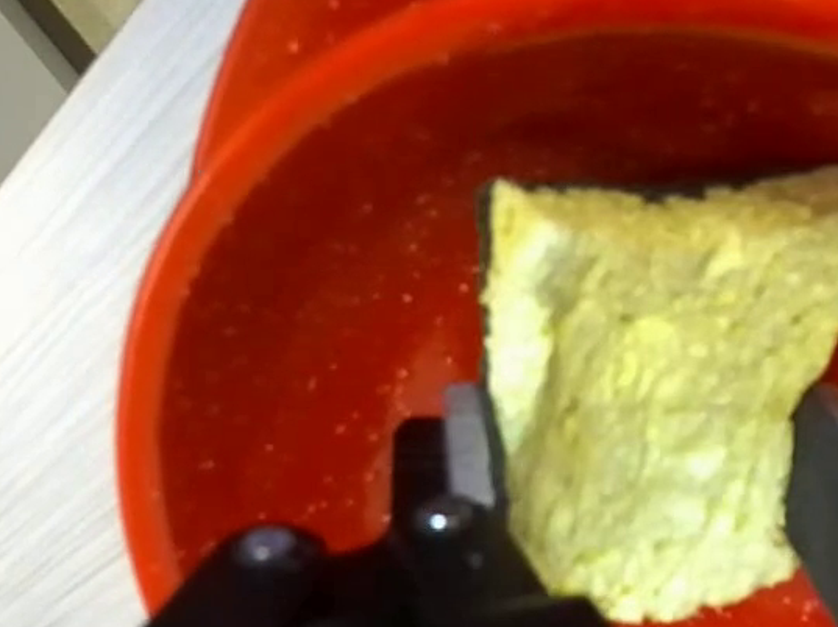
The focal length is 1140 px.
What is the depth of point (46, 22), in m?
1.354
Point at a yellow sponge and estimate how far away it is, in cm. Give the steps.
Location: (690, 300)
Edge pixels: (675, 194), (685, 618)
Apparent span = sqrt((685 - 675)^2 + (618 - 194)^2) = 424 px
True span ≈ 6.3 cm
Depth = focal length * true span / apparent span = 1140 * 6.3 / 424 = 16.9 cm
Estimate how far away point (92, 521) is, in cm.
26.6
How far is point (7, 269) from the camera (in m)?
0.243
